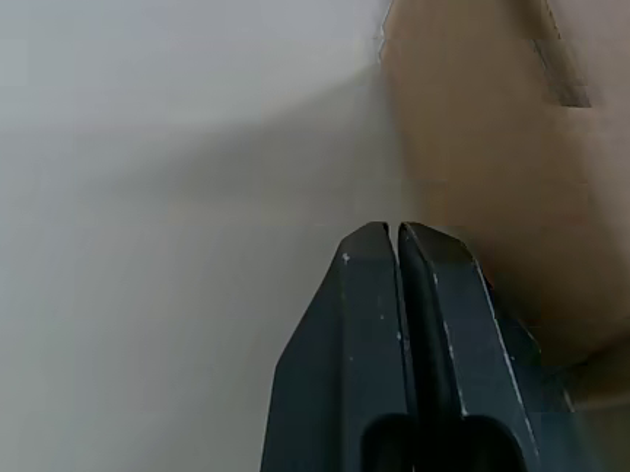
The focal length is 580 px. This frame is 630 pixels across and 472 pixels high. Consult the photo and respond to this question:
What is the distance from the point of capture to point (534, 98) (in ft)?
0.236

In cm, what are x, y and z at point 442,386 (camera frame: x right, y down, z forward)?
(1.3, 1.6, 6.1)

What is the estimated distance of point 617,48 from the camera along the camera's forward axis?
0.239 ft

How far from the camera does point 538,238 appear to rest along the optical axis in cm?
7.4

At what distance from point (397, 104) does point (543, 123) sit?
6.6 cm

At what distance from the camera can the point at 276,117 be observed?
0.444 ft

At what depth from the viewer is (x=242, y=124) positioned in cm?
13.5

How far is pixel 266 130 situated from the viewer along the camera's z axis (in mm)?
134

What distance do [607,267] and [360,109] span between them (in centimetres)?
8.3

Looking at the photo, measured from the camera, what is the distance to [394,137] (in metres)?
0.133

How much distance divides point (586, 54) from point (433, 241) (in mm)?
32

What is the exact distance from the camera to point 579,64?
0.231 feet

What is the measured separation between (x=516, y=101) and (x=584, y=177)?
0.016 m

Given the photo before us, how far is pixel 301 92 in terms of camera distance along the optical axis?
13.8cm

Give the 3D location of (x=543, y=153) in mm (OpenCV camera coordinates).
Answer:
(29, -11, 71)

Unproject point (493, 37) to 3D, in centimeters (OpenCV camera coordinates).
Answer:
(2.6, -2.9, 8.0)

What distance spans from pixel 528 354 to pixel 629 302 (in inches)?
0.49
